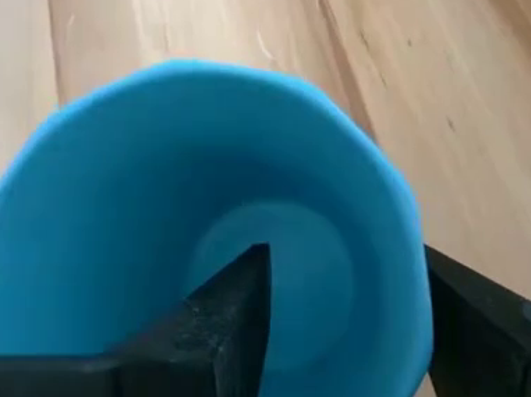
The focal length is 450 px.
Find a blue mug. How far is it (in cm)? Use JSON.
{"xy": [209, 159], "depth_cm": 11.7}
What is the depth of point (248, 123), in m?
0.10
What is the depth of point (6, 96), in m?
0.23
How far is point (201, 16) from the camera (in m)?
0.22
